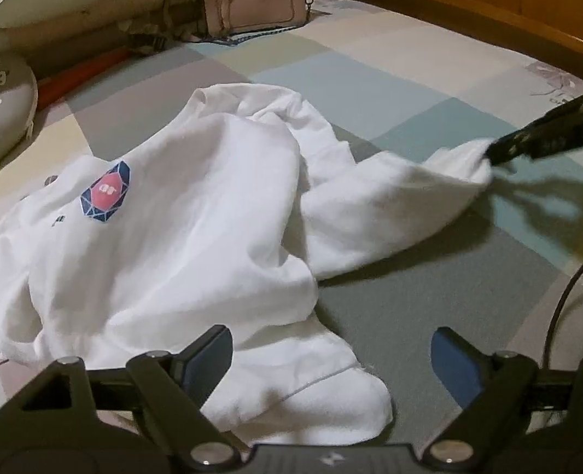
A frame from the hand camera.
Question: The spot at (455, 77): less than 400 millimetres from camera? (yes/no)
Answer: no

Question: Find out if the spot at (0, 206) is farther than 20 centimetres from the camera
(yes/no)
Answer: yes

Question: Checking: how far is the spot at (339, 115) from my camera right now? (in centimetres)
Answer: The camera is 46.4 centimetres from the spot at (339, 115).

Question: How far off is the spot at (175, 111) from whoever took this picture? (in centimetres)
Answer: Roughly 49.6 centimetres from the viewpoint.

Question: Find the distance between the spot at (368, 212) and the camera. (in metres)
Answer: It's about 0.279 metres away.

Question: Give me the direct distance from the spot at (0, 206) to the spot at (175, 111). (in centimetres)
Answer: It's about 25.4 centimetres.

